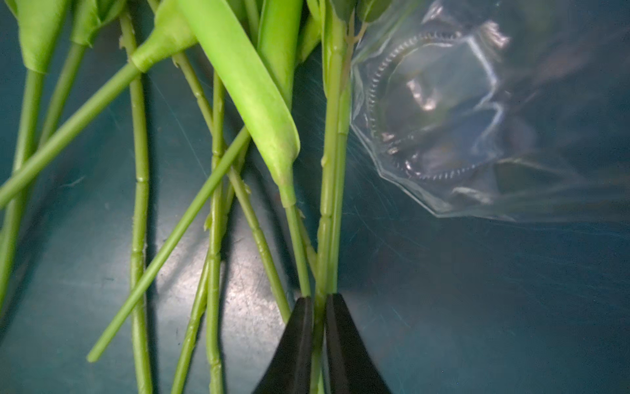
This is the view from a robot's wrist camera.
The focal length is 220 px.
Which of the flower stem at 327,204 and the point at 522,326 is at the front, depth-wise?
flower stem at 327,204
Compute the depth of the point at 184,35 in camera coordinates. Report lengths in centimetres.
9.4
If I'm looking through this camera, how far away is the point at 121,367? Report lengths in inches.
4.8
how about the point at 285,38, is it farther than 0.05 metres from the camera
Yes
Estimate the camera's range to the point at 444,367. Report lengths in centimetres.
13.4
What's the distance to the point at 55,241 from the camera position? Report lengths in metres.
0.119
